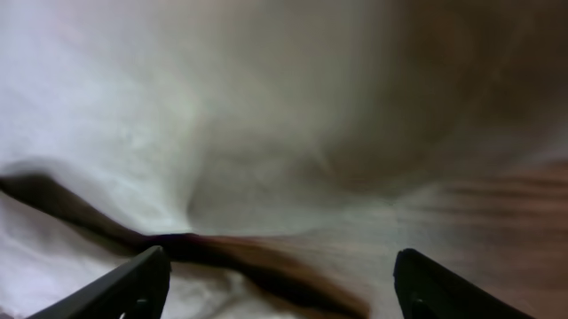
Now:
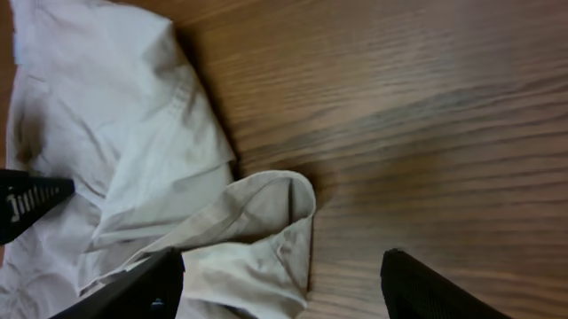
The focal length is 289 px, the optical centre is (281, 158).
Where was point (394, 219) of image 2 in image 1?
[344, 20]
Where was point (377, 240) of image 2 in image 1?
[314, 75]
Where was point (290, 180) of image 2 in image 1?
out of view
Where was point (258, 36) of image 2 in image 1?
out of view
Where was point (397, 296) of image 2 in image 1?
on the gripper
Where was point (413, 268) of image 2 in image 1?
on the gripper
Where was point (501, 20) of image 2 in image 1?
out of view
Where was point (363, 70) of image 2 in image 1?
out of view
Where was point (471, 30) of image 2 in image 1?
out of view
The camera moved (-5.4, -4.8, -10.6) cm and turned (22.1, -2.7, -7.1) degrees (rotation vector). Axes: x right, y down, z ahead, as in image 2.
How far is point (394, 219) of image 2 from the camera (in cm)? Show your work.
Same point in image 1: (344, 20)
Lens distortion: small
Without the rotation = (344, 20) rotated by (-22.1, 2.7, 7.1) degrees = (361, 148)
Shift in y = 148 - 219 = -71 px
Pixels from centre = 148 - 158 = -10 px
Depth = (focal length * move down - pixels from centre * move ahead) / shift = (289 * (-4.8) - (-10) * (-10.6)) / (-71) = (-1387.2 - 106) / (-71) = -1493.2 / (-71) = 21.0 cm
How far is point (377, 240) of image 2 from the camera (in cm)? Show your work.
Same point in image 1: (314, 75)
Lens distortion: small
Without the rotation = (314, 75) rotated by (-22.1, 2.7, 7.1) degrees = (330, 194)
Shift in x = 330 - 377 = -47 px
Pixels from centre = 330 - 281 = 49 px
Depth = (focal length * move right - pixels from centre * move ahead) / shift = (289 * (-5.4) - 49 * (-10.6)) / (-47) = (-1560.6 - (-519.4)) / (-47) = -1041.2 / (-47) = 22.2 cm
